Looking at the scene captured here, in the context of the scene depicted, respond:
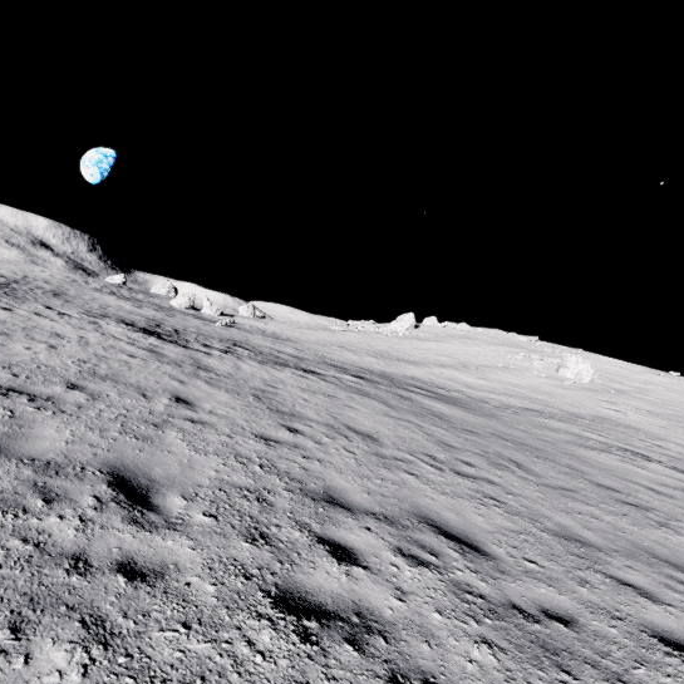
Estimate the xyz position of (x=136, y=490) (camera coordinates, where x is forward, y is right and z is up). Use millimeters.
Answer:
(4380, -2264, -1626)

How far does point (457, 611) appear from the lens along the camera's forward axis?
12.8ft

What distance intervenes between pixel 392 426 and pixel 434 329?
4930cm

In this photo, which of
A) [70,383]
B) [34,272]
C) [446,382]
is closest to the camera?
[70,383]

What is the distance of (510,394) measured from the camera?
2832 cm

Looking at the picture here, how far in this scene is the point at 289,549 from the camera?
412cm

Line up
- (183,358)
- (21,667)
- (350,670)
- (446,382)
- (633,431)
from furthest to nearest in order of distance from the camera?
(446,382) > (633,431) > (183,358) > (350,670) > (21,667)

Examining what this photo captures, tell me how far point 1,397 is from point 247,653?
5.54 m

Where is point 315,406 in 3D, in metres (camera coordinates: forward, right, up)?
(11.15, -0.75, -1.77)

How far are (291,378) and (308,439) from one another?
6.91 metres

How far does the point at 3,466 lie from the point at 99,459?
0.94 m

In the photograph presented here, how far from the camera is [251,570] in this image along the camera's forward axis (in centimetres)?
363

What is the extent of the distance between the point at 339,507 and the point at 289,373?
418 inches

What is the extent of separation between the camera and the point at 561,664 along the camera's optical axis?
3599 mm

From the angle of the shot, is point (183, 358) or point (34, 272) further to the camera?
point (34, 272)

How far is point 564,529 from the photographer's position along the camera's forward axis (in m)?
6.93

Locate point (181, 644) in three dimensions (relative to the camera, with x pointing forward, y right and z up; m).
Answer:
(2.69, -1.07, -2.00)

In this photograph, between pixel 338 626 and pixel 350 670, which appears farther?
pixel 338 626

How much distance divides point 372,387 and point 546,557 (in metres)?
12.4

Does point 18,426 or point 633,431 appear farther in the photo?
point 633,431

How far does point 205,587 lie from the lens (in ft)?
10.7

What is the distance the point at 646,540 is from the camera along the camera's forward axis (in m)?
7.48

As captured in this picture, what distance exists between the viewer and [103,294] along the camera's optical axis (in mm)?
39167
